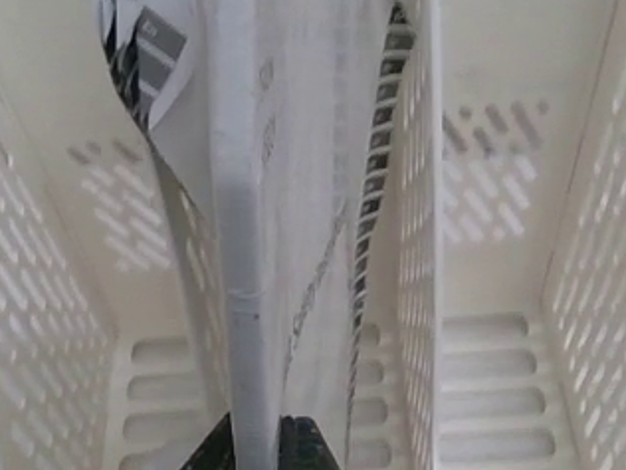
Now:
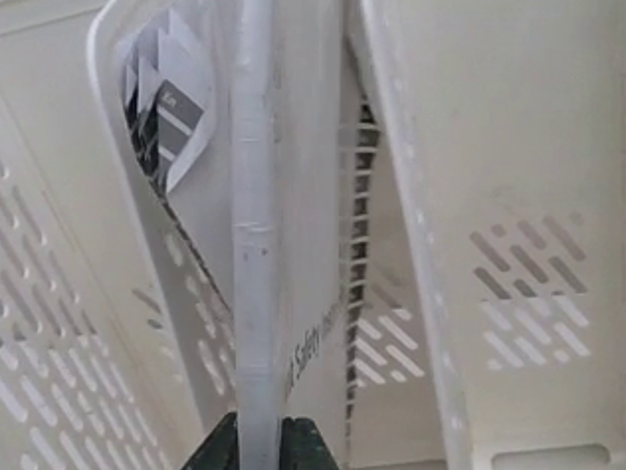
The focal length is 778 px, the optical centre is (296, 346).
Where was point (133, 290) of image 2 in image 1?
[68, 149]
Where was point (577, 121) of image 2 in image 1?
[566, 12]
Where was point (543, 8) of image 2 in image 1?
out of view
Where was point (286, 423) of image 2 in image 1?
on the gripper
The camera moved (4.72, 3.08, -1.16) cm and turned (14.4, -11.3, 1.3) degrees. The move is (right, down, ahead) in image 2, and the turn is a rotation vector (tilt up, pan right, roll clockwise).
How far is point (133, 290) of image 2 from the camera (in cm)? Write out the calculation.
In image 1: (68, 149)
Lens distortion: small
Corrected for the turn = (68, 149) rotated by (-14.4, 11.3, -1.3) degrees = (230, 356)
Parallax in x = 230 - 133 = 97 px
Pixels from centre = 230 - 296 = -66 px
Depth = (focal length * move right - pixels from centre * move ahead) / parallax = (778 * 4.72 - (-66) * (-1.16)) / 97 = (3672.16 - 76.56) / 97 = 3595.6 / 97 = 37.1 cm
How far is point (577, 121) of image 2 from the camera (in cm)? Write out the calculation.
In image 1: (566, 12)
Lens distortion: small
Corrected for the turn = (566, 12) rotated by (-14.4, 11.3, -1.3) degrees = (719, 199)
Parallax in x = 719 - 577 = 142 px
Pixels from centre = 719 - 296 = 423 px
Depth = (focal length * move right - pixels from centre * move ahead) / parallax = (778 * 4.72 - 423 * (-1.16)) / 142 = (3672.16 - (-490.68)) / 142 = 4162.84 / 142 = 29.3 cm
